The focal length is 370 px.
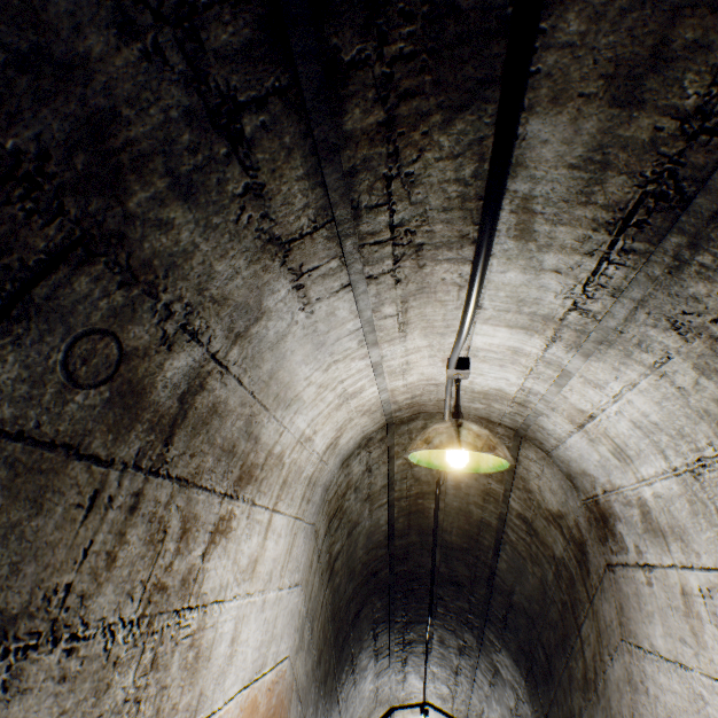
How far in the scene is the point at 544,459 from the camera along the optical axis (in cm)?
234

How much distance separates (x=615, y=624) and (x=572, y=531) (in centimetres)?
48

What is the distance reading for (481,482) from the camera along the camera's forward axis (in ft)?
8.93

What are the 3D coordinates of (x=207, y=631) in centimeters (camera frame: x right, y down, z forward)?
(-50, 90, 123)

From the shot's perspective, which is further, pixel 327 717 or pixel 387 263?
pixel 327 717

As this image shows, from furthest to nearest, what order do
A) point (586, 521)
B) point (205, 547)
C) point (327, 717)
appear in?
1. point (327, 717)
2. point (586, 521)
3. point (205, 547)

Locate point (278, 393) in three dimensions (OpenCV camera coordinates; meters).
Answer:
(-0.30, 0.13, 1.38)

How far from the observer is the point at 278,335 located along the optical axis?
1.19 metres

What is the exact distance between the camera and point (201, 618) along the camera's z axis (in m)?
1.19

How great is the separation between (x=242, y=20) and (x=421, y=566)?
371cm

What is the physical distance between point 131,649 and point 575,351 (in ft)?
5.57

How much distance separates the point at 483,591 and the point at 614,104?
358cm

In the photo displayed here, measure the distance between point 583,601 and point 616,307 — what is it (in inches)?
80.7

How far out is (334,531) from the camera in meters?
2.63

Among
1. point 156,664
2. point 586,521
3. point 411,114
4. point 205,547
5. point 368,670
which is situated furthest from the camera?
point 368,670

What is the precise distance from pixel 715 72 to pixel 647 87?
0.32 ft

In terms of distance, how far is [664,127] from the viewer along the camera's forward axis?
75 centimetres

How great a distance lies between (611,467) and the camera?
1.76m

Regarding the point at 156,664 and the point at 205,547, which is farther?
the point at 205,547

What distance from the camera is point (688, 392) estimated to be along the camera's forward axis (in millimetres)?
1170

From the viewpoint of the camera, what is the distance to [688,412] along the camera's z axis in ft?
3.96

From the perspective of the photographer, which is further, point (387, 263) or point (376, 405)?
point (376, 405)

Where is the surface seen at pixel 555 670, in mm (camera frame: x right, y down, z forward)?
(1406, 2226, 2627)
